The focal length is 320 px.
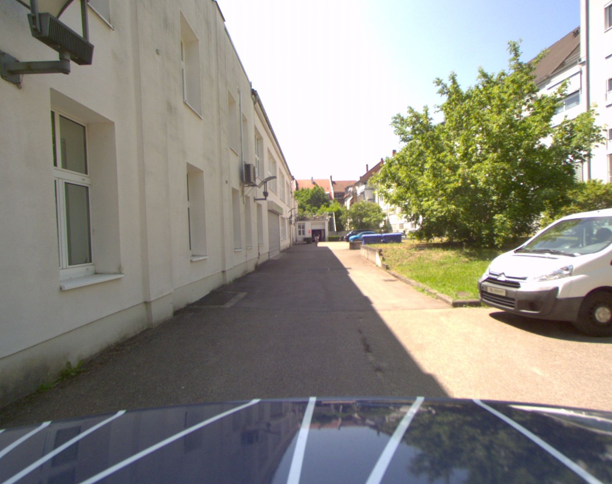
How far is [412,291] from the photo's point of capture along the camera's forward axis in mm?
7831

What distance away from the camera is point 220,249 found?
9.77 m

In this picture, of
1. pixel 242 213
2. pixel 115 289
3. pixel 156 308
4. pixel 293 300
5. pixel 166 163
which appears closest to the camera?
pixel 115 289

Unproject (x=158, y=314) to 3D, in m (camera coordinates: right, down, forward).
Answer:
(-2.62, 1.29, 5.75)

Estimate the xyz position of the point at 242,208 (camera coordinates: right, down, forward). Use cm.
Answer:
(-255, -134, 1278)

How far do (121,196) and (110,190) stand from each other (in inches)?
9.0

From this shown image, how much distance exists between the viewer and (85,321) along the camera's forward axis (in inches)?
161

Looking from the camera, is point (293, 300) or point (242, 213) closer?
point (293, 300)

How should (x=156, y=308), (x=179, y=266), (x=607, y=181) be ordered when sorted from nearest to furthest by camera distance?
(x=156, y=308), (x=179, y=266), (x=607, y=181)

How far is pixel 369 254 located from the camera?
666 inches

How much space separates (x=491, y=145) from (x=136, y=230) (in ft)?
40.0

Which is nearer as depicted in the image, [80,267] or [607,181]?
[80,267]

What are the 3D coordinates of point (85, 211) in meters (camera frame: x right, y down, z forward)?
(-3.22, -0.44, 4.72)

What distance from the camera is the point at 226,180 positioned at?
33.6 feet

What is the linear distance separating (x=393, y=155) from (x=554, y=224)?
11832 millimetres

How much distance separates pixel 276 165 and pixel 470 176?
16.5 m

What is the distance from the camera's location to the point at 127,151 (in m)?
5.15

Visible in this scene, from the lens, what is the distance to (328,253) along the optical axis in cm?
2126

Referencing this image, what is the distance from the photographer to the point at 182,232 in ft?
23.1

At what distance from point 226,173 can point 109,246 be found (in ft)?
20.1

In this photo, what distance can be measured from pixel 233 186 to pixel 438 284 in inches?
301

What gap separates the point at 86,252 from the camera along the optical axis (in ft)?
15.5

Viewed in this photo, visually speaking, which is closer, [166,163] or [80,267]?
[80,267]
